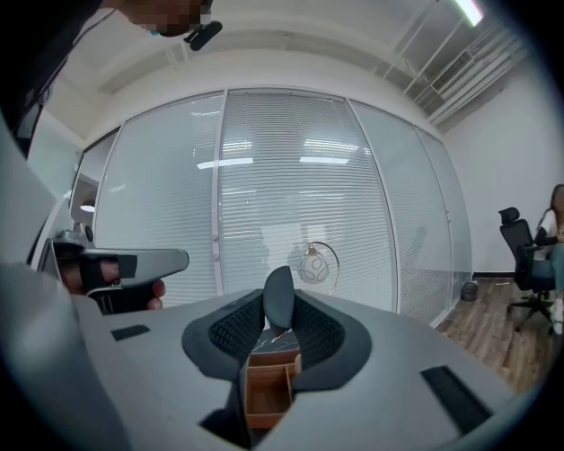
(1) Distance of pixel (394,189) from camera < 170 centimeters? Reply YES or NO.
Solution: YES
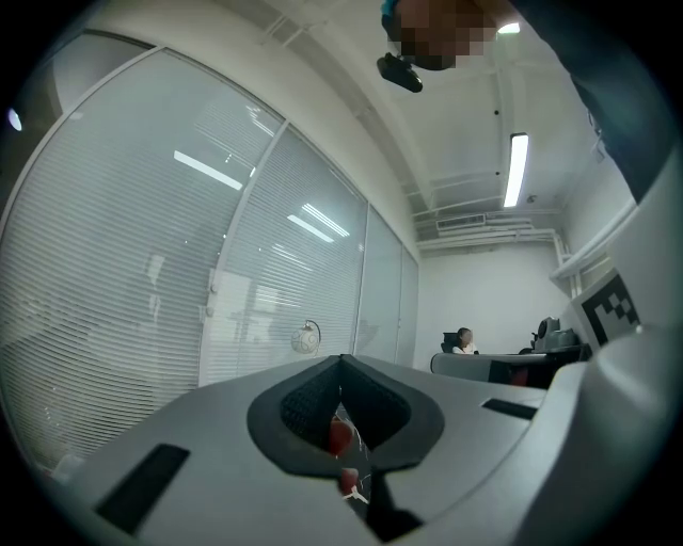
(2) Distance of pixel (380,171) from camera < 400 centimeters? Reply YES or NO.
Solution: YES
